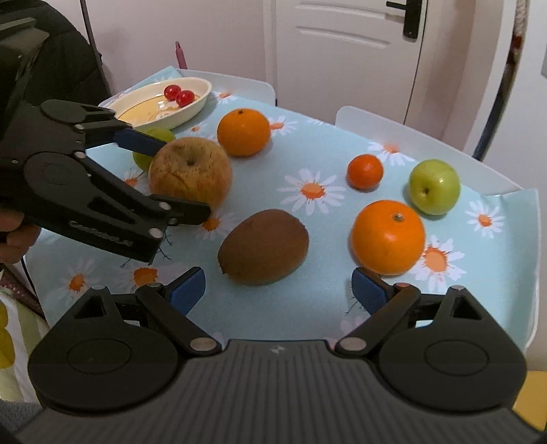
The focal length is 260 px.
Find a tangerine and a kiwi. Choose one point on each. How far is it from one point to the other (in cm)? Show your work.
Tangerine: pixel (364, 170), depth ≈ 23.2 cm
Kiwi: pixel (263, 246), depth ≈ 16.4 cm
Difference across the image ≈ 11.1 cm
Depth difference = 23.2 − 16.4 = 6.8 cm
Distance = √(difference across the image² + depth difference²) = √(11.1² + 6.8²) = 13.0 cm
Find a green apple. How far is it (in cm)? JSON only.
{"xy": [434, 186], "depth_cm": 19.8}
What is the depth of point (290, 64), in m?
1.23
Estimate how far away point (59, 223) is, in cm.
8.6
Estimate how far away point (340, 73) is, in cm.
110.0
